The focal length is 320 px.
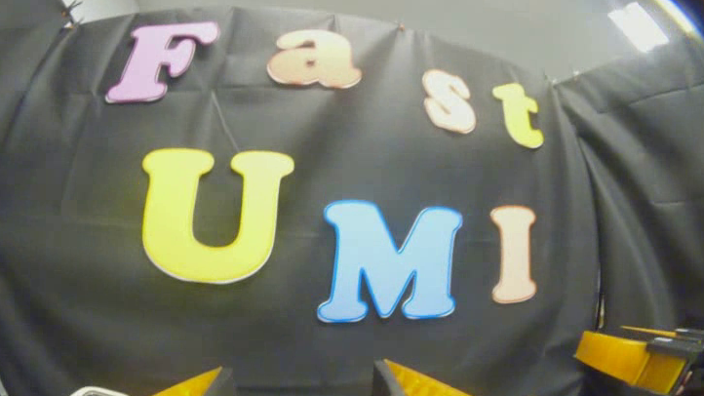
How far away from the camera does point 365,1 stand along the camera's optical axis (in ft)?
2.969

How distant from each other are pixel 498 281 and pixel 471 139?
45.4 cm

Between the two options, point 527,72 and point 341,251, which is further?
point 527,72

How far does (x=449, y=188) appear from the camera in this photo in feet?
2.608

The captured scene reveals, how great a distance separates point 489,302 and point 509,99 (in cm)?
74.1

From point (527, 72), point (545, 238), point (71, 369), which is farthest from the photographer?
point (527, 72)

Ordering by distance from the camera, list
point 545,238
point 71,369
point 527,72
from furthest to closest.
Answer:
point 527,72, point 545,238, point 71,369

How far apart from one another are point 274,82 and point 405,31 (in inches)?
19.19

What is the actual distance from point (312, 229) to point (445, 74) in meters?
0.679

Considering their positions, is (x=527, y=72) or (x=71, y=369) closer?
(x=71, y=369)

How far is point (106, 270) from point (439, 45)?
1210 millimetres

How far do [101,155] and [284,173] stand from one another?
0.465 m

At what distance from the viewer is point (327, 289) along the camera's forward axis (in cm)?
66.2

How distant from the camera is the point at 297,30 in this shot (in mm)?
801

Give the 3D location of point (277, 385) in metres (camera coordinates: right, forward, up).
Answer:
(-0.157, 0.592, -0.499)

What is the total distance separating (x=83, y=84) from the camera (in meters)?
0.580

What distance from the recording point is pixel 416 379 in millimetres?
116

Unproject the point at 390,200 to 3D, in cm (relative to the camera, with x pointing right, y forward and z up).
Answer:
(9.3, 74.2, -0.5)

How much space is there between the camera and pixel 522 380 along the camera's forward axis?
30.26 inches

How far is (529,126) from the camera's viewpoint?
0.940 meters

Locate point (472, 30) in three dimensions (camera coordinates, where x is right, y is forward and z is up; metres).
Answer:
(0.502, 0.990, 0.744)

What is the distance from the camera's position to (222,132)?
680mm

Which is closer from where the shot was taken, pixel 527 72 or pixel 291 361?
pixel 291 361
